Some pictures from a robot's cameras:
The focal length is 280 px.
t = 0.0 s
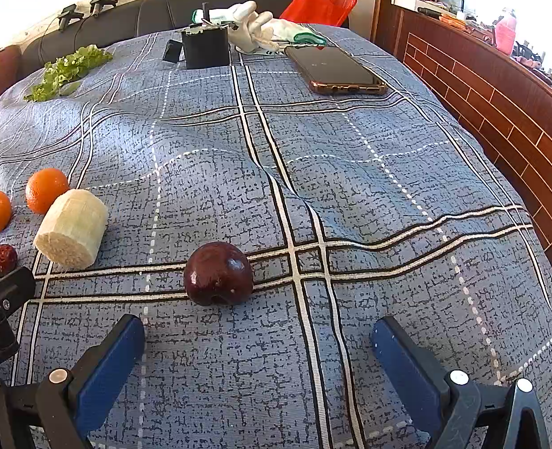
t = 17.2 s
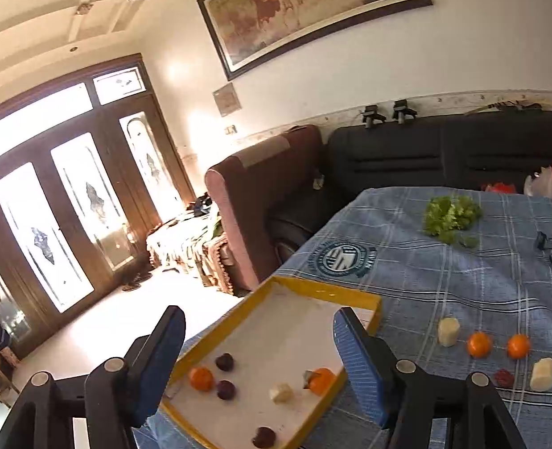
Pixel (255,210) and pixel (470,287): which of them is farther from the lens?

pixel (255,210)

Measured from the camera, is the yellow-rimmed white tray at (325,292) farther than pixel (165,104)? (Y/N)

N.

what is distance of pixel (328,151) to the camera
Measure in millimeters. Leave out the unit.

1842

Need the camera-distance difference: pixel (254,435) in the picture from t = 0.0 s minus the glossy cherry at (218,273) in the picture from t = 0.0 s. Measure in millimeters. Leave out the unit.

-28

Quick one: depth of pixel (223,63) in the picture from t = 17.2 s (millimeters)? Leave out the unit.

2273

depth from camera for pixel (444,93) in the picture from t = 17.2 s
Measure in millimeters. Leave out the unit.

1331

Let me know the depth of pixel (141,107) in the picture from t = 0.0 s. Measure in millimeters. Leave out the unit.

233

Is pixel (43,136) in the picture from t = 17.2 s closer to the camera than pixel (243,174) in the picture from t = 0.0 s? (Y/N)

N.

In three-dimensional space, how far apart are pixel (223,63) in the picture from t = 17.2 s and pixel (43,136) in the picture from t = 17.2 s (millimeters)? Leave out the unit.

2123

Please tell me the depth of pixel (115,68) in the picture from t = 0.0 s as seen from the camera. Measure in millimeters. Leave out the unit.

340

